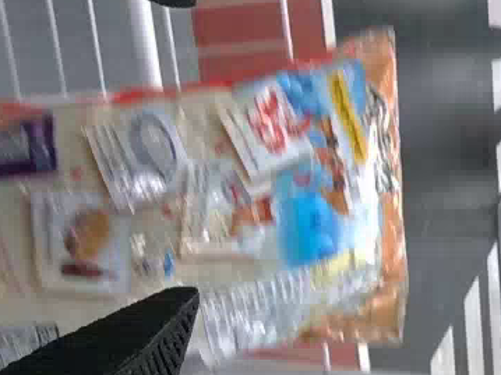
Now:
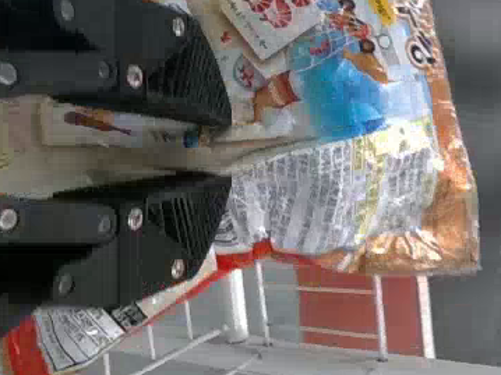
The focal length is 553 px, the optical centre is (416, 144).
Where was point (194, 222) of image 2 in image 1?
moved
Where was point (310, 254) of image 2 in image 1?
moved
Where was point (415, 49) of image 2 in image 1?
moved
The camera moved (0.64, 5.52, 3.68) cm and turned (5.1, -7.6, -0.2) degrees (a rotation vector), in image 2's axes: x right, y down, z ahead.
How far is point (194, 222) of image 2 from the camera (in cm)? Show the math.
In image 1: it moved, so can't triangulate
Depth ≈ 15.1 cm
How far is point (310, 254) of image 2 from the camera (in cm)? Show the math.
In image 1: it moved, so can't triangulate
Depth ≈ 19.9 cm
